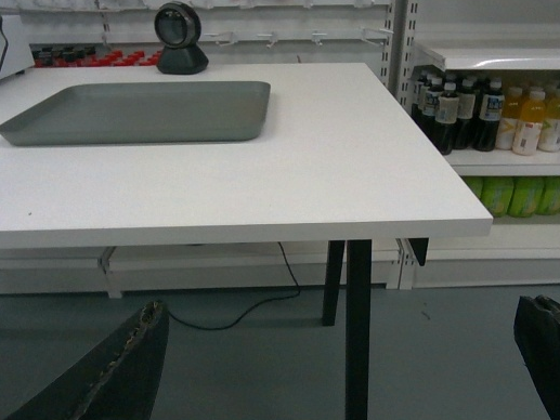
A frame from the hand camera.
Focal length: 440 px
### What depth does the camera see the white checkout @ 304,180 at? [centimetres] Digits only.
46.6

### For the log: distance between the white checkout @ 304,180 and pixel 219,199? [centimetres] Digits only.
9.6

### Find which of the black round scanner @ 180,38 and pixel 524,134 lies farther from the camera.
pixel 524,134

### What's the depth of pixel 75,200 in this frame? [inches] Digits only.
17.3

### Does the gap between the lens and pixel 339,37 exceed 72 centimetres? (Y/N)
Y

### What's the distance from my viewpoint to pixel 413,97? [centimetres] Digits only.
147.0

